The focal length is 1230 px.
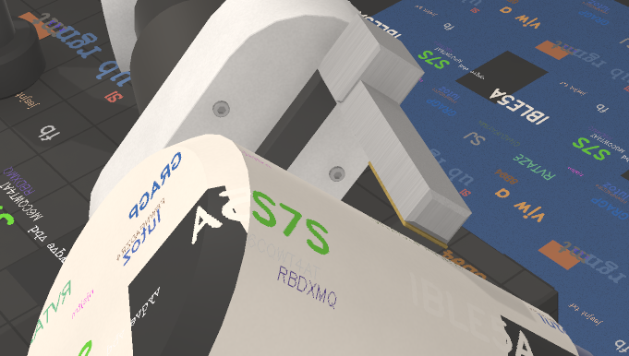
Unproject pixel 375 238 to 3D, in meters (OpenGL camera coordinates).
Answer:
(0.013, -0.013, -0.266)

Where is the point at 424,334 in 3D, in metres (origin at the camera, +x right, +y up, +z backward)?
(0.023, -0.033, -0.257)

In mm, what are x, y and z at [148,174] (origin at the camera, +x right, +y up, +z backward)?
(-37, 1, -276)

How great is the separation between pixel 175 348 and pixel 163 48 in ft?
0.67

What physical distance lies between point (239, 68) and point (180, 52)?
54 mm

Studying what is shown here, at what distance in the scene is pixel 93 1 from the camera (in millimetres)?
1012

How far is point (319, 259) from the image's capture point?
0.25 metres

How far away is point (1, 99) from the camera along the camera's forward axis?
912 millimetres

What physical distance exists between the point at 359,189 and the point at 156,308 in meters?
0.55

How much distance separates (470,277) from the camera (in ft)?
0.94

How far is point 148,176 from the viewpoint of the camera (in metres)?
0.28

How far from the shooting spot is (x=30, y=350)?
0.938 ft

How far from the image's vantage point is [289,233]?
245 mm

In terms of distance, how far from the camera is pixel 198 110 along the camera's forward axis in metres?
0.36

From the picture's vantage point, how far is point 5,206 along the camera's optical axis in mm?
815
